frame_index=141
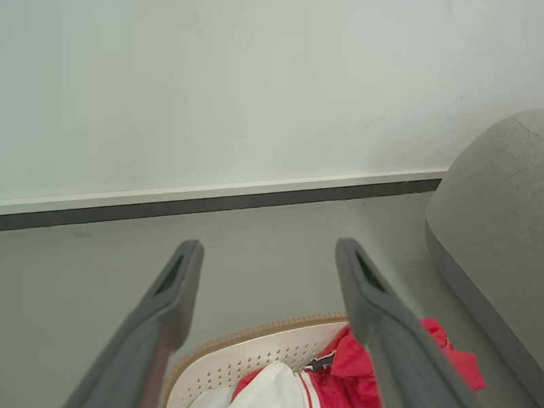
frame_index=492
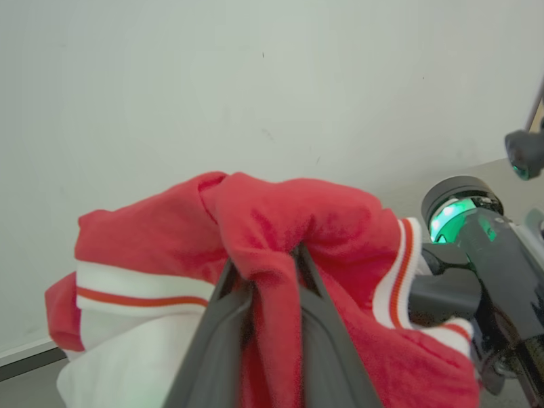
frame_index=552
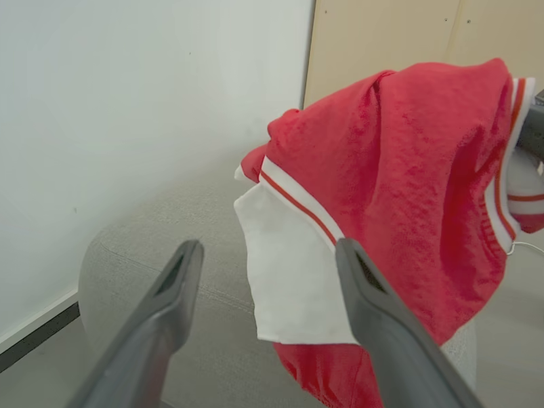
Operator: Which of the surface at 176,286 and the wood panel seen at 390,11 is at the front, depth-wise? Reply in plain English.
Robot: The surface at 176,286 is nearer the lens.
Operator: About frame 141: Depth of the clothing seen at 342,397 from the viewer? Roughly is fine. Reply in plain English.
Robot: The clothing seen at 342,397 sits about 36 centimeters away.
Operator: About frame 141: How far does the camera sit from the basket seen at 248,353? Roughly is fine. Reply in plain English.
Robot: Depth: 38 centimeters.
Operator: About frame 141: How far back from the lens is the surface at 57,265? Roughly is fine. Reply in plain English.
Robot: 58 centimeters, roughly.
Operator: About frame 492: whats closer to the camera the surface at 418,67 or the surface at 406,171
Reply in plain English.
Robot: Pretty sure it's the surface at 418,67.
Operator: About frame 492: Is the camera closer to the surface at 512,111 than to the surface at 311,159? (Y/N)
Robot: N
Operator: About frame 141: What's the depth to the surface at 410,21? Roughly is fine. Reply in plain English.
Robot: Looks like 59 centimeters.
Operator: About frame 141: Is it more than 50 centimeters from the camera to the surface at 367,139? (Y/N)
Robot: Y
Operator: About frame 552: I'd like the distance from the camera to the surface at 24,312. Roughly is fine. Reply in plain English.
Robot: Its depth is about 62 centimeters.
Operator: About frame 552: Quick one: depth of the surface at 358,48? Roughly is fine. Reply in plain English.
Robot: Around 139 centimeters.
